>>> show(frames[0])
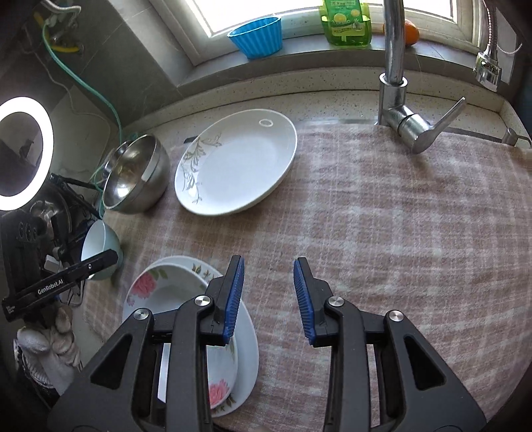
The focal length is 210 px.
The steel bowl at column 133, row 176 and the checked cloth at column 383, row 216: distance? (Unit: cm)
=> ~38.9 cm.
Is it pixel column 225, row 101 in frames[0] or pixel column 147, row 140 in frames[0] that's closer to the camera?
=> Pixel column 147, row 140 in frames[0].
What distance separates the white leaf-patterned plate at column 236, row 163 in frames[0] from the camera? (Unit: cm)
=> ~28.7 cm.
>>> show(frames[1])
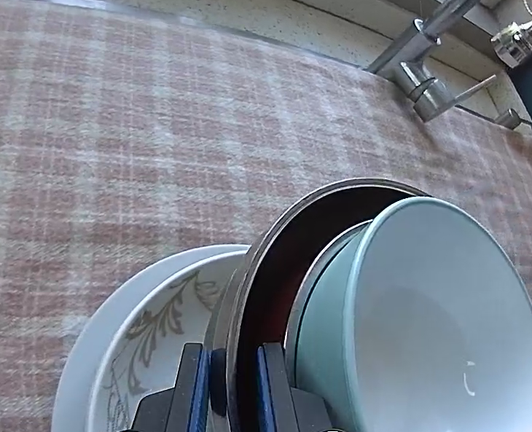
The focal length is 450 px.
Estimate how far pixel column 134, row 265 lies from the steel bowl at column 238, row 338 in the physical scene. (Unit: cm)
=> ~12.4 cm.
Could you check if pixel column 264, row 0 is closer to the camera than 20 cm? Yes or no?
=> No.
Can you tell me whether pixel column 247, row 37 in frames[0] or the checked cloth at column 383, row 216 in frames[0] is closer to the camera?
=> The checked cloth at column 383, row 216 in frames[0].
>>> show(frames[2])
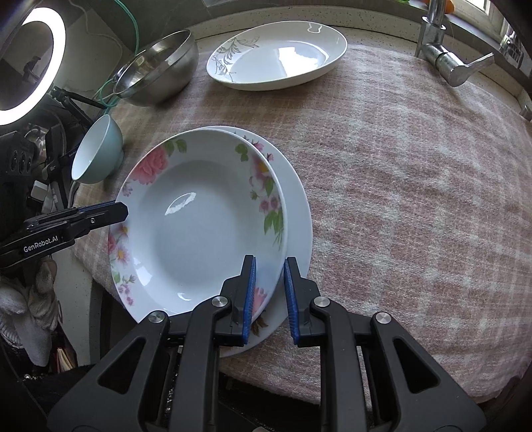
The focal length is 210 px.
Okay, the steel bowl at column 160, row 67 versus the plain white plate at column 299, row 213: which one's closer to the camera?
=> The plain white plate.
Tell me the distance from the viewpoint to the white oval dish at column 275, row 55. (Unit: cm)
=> ~22.6 cm.
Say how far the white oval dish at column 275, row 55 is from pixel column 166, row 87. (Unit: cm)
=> ~15.6 cm.
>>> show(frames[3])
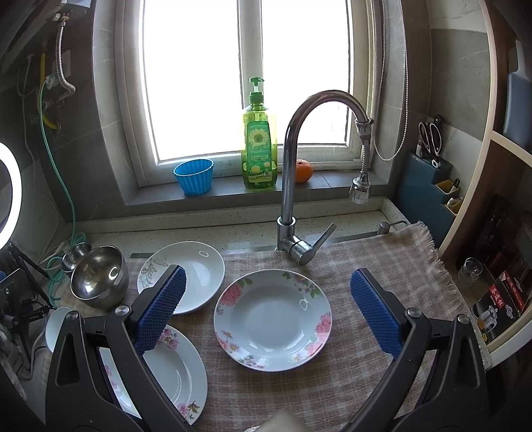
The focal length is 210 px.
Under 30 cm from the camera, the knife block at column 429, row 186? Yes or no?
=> No.
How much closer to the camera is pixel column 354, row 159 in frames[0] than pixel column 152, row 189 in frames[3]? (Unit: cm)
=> 34.0 cm.
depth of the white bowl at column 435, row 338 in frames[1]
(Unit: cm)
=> ~15.3 cm.
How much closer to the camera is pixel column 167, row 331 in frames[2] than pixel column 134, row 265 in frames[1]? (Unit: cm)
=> 17.0 cm.
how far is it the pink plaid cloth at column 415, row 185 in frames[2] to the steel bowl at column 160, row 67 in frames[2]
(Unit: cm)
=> ~30.1 cm.
